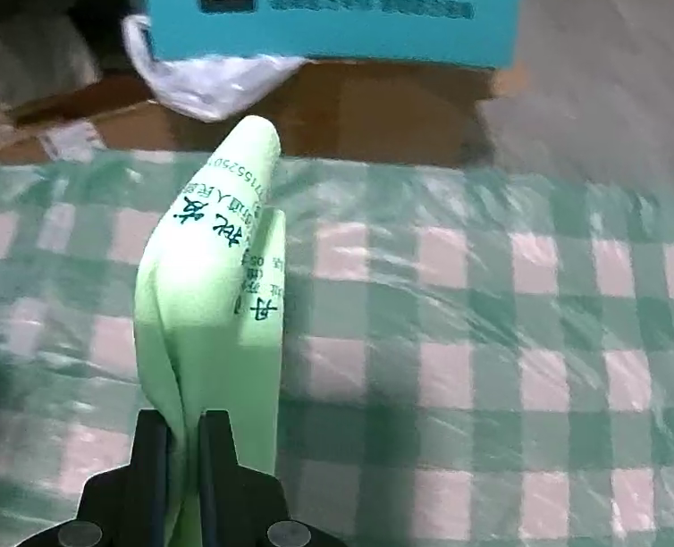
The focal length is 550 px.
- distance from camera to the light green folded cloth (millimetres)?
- Approx. 124 millimeters
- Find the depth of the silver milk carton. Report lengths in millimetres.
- I can't see the silver milk carton here.
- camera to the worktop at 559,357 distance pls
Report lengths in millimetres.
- Approx. 305 millimeters
